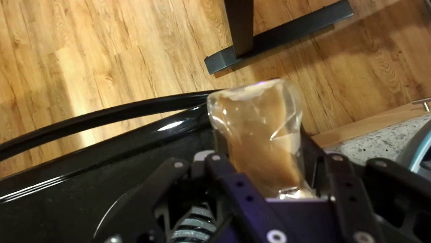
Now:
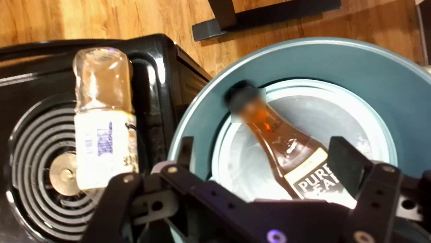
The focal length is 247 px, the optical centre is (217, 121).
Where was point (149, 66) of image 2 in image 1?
hidden
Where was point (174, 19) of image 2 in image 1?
[182, 55]
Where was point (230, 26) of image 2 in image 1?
[246, 51]
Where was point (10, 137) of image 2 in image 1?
out of view
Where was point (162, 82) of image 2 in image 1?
hidden
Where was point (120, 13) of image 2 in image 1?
[123, 60]
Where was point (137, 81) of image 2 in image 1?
hidden
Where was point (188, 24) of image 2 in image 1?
[197, 58]
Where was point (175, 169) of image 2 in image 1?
on the gripper
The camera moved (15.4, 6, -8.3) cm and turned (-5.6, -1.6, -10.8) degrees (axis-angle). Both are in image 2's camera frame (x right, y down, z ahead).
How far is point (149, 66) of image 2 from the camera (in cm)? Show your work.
In image 1: hidden, so can't triangulate
Depth by eye: about 33.7 cm
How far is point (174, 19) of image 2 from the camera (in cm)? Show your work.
In image 1: (182, 55)
Lens distortion: small
Without the rotation = (182, 55) rotated by (5.6, 1.6, 10.8) degrees = (204, 24)
Shift in x = 204 - 174 = 30 px
Pixels from centre = 204 - 217 = -13 px
Depth = (focal length * move right - pixels from centre * move ahead) / shift = (247 * 15.4 - (-13) * (-8.3)) / 30 = (3803.8 - 107.9) / 30 = 3695.9 / 30 = 123.2 cm
